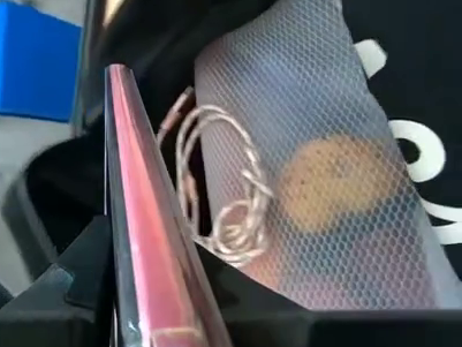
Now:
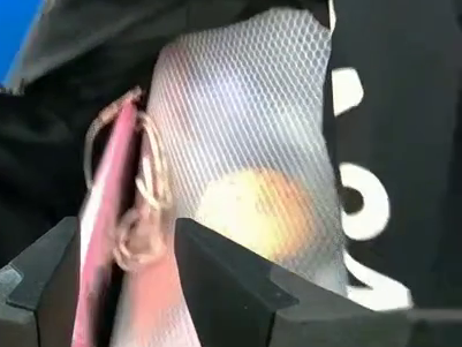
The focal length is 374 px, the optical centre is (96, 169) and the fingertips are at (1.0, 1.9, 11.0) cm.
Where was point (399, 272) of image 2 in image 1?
out of view
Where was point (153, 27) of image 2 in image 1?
[186, 41]
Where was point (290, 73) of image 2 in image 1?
[327, 38]
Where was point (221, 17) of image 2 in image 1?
[245, 11]
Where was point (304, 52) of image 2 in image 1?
[331, 17]
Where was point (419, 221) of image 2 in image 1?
out of view
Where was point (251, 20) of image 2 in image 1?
[273, 7]
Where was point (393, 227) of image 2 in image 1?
[448, 167]
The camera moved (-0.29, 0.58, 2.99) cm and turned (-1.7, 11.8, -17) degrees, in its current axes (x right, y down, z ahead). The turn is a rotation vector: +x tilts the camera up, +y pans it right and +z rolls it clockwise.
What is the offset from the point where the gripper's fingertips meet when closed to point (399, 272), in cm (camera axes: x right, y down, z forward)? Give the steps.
Same point in image 1: out of view, so can't triangulate
Depth by eye ≈ 11.2 cm
Right of the camera = (x - centre x) × depth / focal length = (399 - 96) × 11.2 / 374 = 9.1 cm
Down from the camera = (y - centre y) × depth / focal length = (272 - 169) × 11.2 / 374 = 3.1 cm
From the fingertips = (right, down, depth) - fingertips = (9.1, 3.1, 11.2) - (1.0, 1.9, 11.0) = (8.1, 1.2, 0.2) cm
Would closing now pinch that exact spot? no
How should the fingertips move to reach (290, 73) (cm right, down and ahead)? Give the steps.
Same point in image 1: (327, 38)
Lens distortion: small
With the camera's turn undone = (327, 38) rotated by (1.7, -11.8, 17) degrees = (259, 96)
Disparity in x = 259 - 290 = -31 px
Pixels from centre = 259 - 96 = 163 px
Depth = (focal length × move right - pixels from centre × move ahead) / disparity = (374 × (-0.29) - 163 × 2.99) / (-31) = (-108.46 - 487.37) / (-31) = -595.83 / (-31) = 19.2 cm
Right of the camera ≈ 10.1 cm
Down from the camera ≈ -5.0 cm
From the fingertips = (right, down, depth) - fingertips = (10.1, -5.0, 19.2) - (1.0, 1.9, 11.0) = (9.1, -6.9, 8.2) cm
Would closing now pinch that exact spot? no
